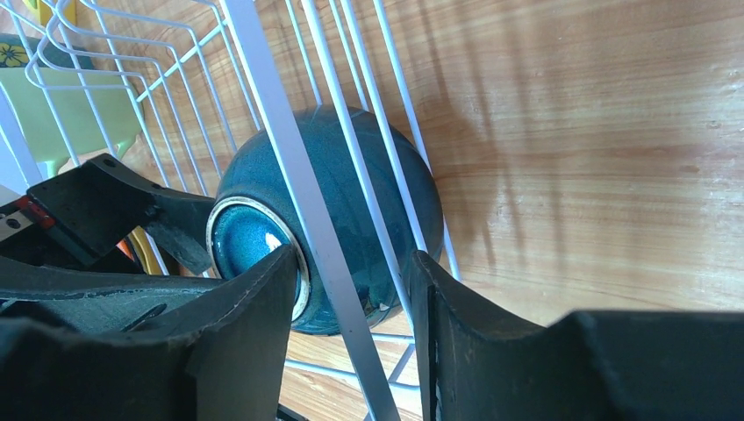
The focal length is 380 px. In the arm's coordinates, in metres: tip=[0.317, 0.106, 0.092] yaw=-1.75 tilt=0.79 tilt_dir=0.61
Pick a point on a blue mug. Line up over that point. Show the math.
Blue mug: pixel (254, 221)
Where the gripper would land: (355, 252)
Offset right in the image: about -0.037 m
Offset up in the image: about 0.010 m
Image right, in the arm's axes = (cos(yaw), sin(yaw)) = (cos(-1.75), sin(-1.75)) = (-0.178, -0.984)
Image up, in the arm's axes = (-sin(yaw), cos(yaw)) = (0.984, -0.178)
Move = offset right * image right + offset up * image up = -0.037 * (-0.178, -0.984) + 0.010 * (0.984, -0.178) = (0.016, 0.035) m
New position = tip + move = (0.317, 0.106) + (0.016, 0.035) = (0.333, 0.141) m
Length of the move = sqrt(0.016^2 + 0.035^2) = 0.038 m
Lined up before the move (within 0.02 m)? 0.038 >= 0.02, so no
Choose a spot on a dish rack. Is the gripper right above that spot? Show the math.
Dish rack: pixel (171, 83)
Where the gripper would land: (355, 252)
Offset right in the image: about -0.266 m
Offset up in the image: about 0.059 m
Image right, in the arm's axes = (cos(yaw), sin(yaw)) = (cos(-1.75), sin(-1.75)) = (-0.178, -0.984)
Image up, in the arm's axes = (-sin(yaw), cos(yaw)) = (0.984, -0.178)
Move = offset right * image right + offset up * image up = -0.266 * (-0.178, -0.984) + 0.059 * (0.984, -0.178) = (0.105, 0.251) m
New position = tip + move = (0.317, 0.106) + (0.105, 0.251) = (0.422, 0.357) m
Length of the move = sqrt(0.105^2 + 0.251^2) = 0.272 m
Lined up (within 0.02 m)? 0.272 >= 0.02, so no
